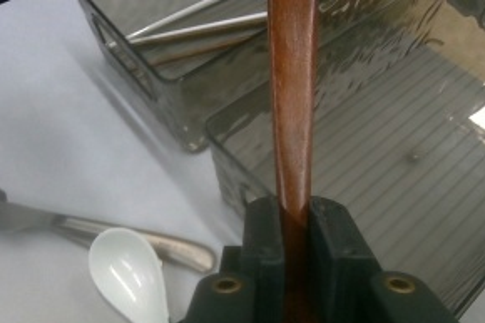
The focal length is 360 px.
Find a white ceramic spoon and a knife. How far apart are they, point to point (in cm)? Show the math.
White ceramic spoon: pixel (124, 261), depth ≈ 22.7 cm
Knife: pixel (9, 216), depth ≈ 24.4 cm
Difference in the image plane ≈ 8.9 cm
Depth difference = 24.4 − 22.7 = 1.7 cm
Distance = √(difference in the image plane² + depth difference²) = √(8.9² + 1.7²) = 9.1 cm
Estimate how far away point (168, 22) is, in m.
0.35
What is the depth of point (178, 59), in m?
0.33
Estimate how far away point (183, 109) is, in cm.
23.8
